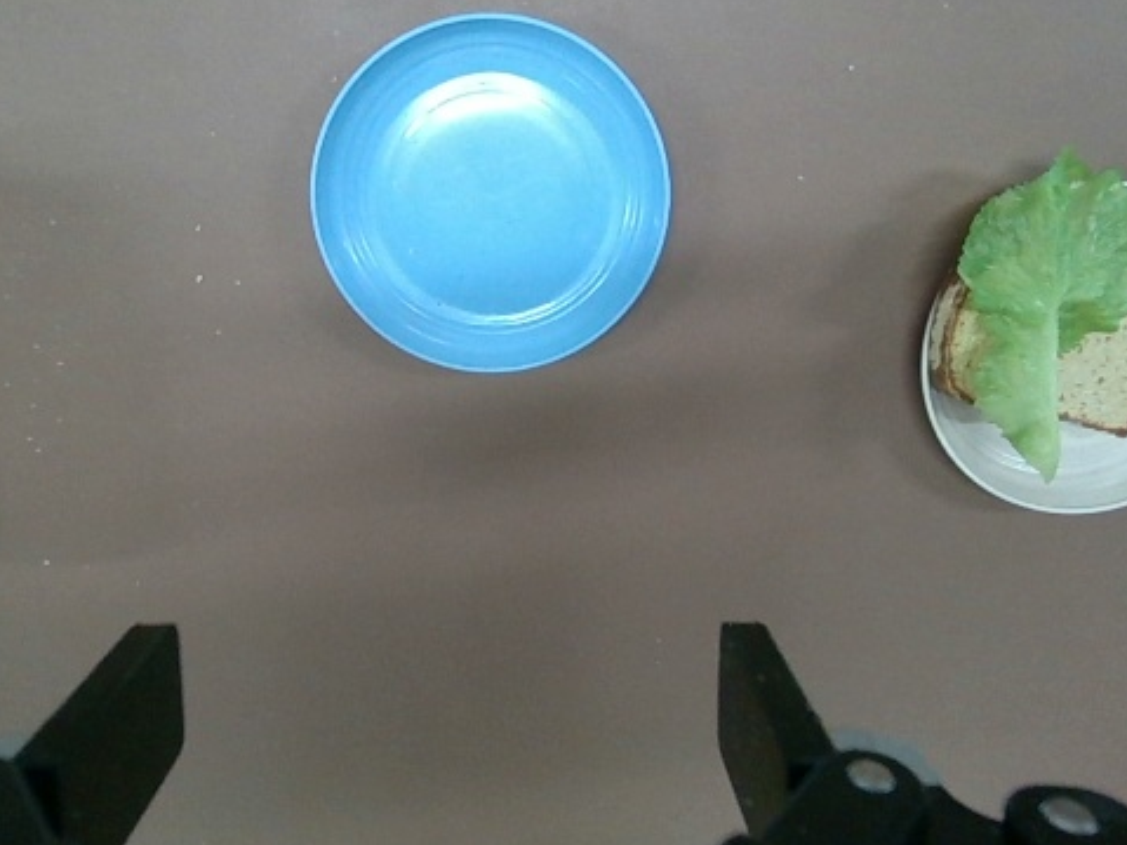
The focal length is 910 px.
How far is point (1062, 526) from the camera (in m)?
0.564
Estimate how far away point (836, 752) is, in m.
0.114
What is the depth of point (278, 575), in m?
0.576
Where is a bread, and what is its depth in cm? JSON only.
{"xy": [1107, 370], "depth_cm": 52.2}
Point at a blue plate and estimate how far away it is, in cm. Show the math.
Location: (490, 180)
Opposite edges: (311, 193), (669, 193)
Apparent size = 669 - 311 = 358 px
Real size: about 19.8 cm
Depth = focal length * real size / apparent size = 910 * 19.8 / 358 = 50.3 cm
